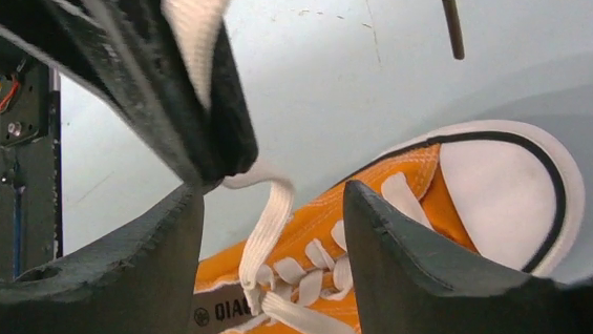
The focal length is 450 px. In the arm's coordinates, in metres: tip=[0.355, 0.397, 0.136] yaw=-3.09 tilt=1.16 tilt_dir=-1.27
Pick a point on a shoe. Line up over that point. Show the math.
Shoe: at (481, 180)
Going straight down, the gripper lands at: (388, 204)
Offset right in the image ≈ 0.054 m
Offset up in the image ≈ 0.005 m
Image right, in the arm's axes = (cos(yaw), sin(yaw)) = (cos(-3.09), sin(-3.09)) = (-0.999, -0.052)
Image up, in the arm's axes = (-sin(yaw), cos(yaw)) = (0.052, -0.999)
Move = offset right * image right + offset up * image up = 0.054 * (-0.999, -0.052) + 0.005 * (0.052, -0.999) = (-0.054, -0.008) m
New position = tip + move = (0.355, 0.397) + (-0.054, -0.008) = (0.301, 0.389) m
Distance to move = sqrt((-0.054)^2 + (-0.008)^2) = 0.055 m
Already lined up (within 0.02 m)? 0.055 >= 0.02, so no
